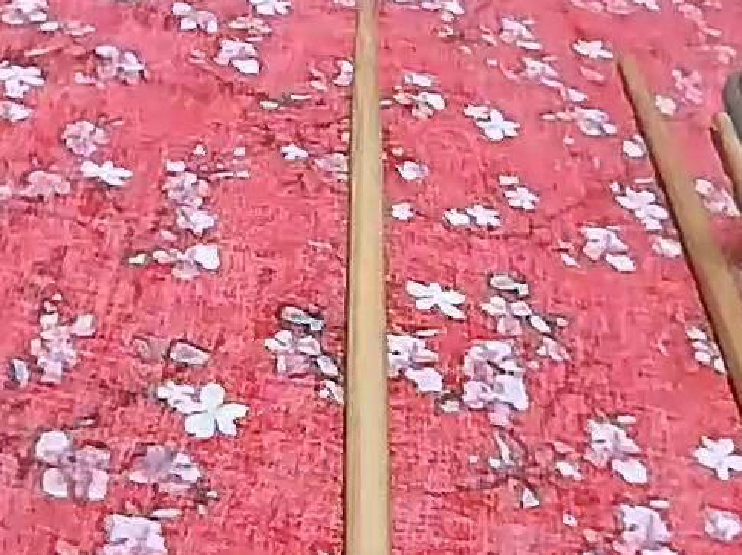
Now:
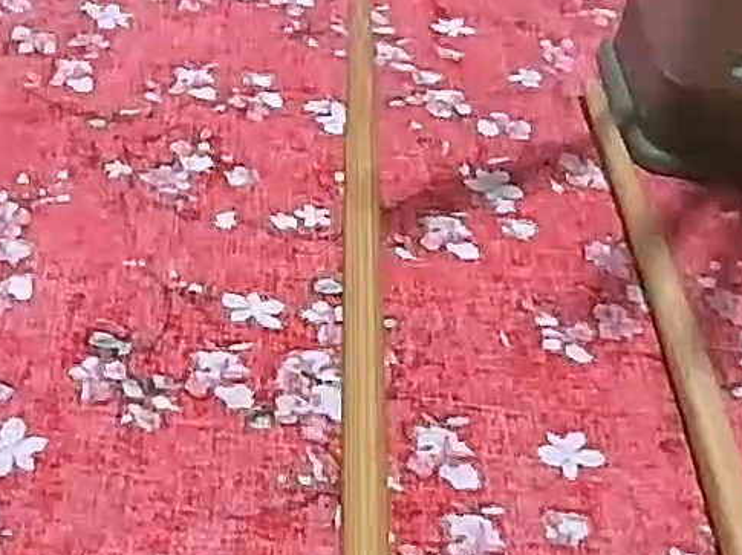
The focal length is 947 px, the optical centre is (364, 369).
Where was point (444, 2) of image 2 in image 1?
[583, 24]
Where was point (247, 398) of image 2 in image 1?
[436, 381]
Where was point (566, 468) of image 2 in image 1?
[719, 470]
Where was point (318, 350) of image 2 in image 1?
[499, 341]
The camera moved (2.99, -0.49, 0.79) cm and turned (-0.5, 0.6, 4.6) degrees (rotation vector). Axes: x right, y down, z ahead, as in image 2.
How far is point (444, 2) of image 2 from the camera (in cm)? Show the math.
Same point in image 1: (583, 24)
Lens distortion: too large to triangulate
Depth by eye ≈ 24.5 cm
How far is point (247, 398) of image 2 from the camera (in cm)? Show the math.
Same point in image 1: (436, 381)
Lens distortion: small
Corrected for the turn = (436, 381) rotated by (0.5, -0.6, -4.6) degrees = (426, 367)
Disparity in x = 426 − 247 = 179 px
Pixels from centre = 426 − 364 = 62 px
Depth = (focal length × move right − pixels from centre × move ahead) ÷ disparity = (947 × 2.99 − 62 × 0.79) ÷ 179 = (2831.53 − 48.98) ÷ 179 = 2782.55 ÷ 179 = 15.5 cm
